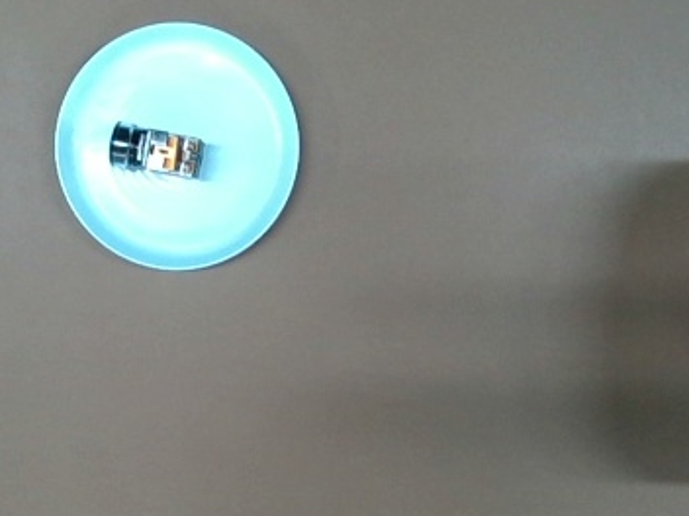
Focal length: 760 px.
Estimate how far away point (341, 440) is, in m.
0.61
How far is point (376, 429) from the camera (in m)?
0.61
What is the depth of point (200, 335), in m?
0.60
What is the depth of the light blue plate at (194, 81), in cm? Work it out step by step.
Actual size ≈ 18.4 cm
Edges: (177, 24), (177, 268)
Size in the image = 268 - 24 = 244 px
Depth = focal length * actual size / size in the image = 760 * 18.4 / 244 = 57.3 cm
